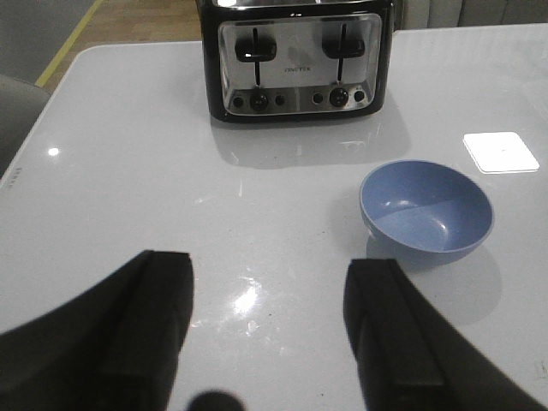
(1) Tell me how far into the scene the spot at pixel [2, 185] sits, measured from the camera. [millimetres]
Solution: 569 mm or so.
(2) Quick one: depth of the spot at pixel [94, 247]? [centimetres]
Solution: That's 48.5 cm.
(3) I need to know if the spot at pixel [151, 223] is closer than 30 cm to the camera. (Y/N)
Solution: N
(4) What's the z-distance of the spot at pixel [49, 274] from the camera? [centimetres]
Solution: The camera is 46.0 cm from the spot at pixel [49, 274].
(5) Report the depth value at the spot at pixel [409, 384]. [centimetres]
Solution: 7.3 cm from the camera.
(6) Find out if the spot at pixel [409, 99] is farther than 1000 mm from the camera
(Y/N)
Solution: N
